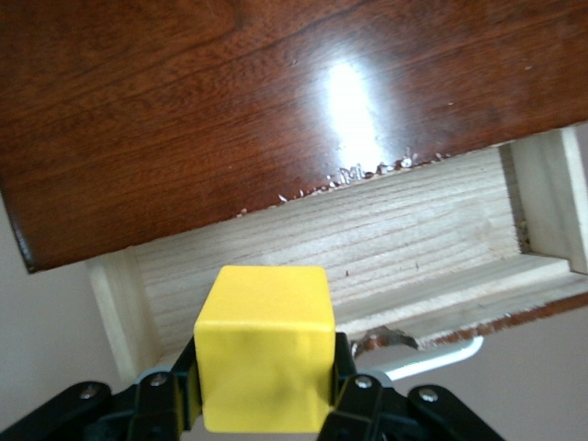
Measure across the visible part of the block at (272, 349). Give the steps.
Real size: about 4.9 cm
Endpoints: (196, 349), (334, 349)
Size in the image = 334 - 196 = 138 px
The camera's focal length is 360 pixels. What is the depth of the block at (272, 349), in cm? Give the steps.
Distance from the camera = focal length * real size / size in the image = 360 * 4.9 / 138 = 12.8 cm
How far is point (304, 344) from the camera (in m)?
0.125
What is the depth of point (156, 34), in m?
0.175
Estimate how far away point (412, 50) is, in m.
0.184
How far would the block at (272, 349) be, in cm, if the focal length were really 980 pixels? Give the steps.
Distance from the camera = focal length * real size / size in the image = 980 * 4.9 / 138 = 34.8 cm
